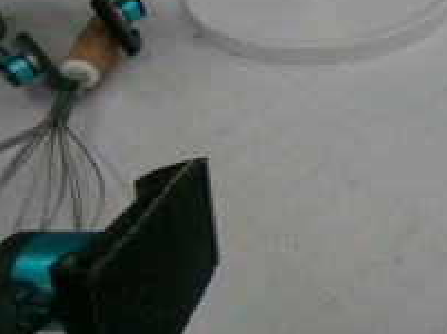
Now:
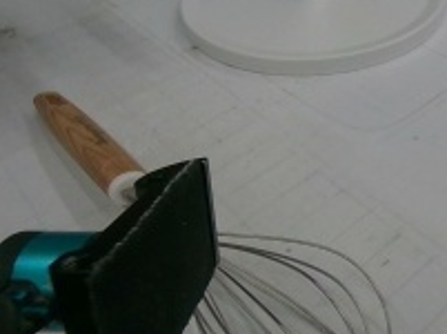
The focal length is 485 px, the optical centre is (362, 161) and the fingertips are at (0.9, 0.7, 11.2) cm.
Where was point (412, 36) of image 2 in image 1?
[424, 23]
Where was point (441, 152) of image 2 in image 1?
out of view
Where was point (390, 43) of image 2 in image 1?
[401, 30]
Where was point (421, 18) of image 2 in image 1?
[433, 5]
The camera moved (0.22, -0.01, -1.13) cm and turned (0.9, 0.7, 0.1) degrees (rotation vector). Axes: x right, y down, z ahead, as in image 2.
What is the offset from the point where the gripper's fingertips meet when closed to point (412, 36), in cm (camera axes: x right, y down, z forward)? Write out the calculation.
In image 1: (424, 23)
Lens distortion: small
Corrected for the turn = (424, 23) rotated by (-0.9, -0.7, -0.1) degrees = (417, 31)
Shift in x = 417 - 412 = 5 px, too small to triangulate
Depth by eye ≈ 32.9 cm
Right of the camera = (x - centre x) × depth / focal length = (412 - 362) × 32.9 / 485 = 3.4 cm
Down from the camera = (y - centre y) × depth / focal length = (36 - 161) × 32.9 / 485 = -8.5 cm
From the fingertips = (right, down, depth) - fingertips = (3.4, -8.5, 32.9) - (0.9, 0.7, 11.2) = (2.5, -9.2, 21.7) cm
Is that point where the fingertips would close? no
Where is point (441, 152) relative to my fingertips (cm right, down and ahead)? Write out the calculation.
In image 1: out of view, so can't triangulate
Depth by eye ≈ 26.1 cm
Right of the camera = (x - centre x) × depth / focal length = (441 - 362) × 26.1 / 485 = 4.3 cm
Down from the camera = (y - centre y) × depth / focal length = (152 - 161) × 26.1 / 485 = -0.5 cm
From the fingertips = (right, down, depth) - fingertips = (4.3, -0.5, 26.1) - (0.9, 0.7, 11.2) = (3.4, -1.2, 14.9) cm
Is that point where the fingertips would close? no
